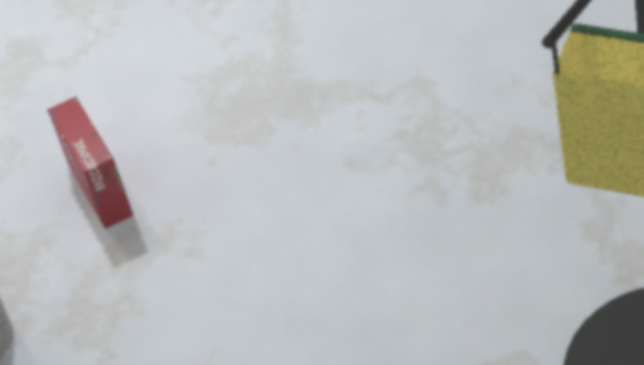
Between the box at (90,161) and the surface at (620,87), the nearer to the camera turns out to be the surface at (620,87).
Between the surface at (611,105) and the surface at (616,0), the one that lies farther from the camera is the surface at (616,0).
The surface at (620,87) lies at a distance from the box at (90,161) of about 0.68 m.
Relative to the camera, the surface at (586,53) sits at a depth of 1.17 m.
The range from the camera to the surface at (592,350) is 1.62 m.
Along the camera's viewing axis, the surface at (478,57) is 1.85 m out.
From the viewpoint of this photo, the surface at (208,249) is 1.76 m away.
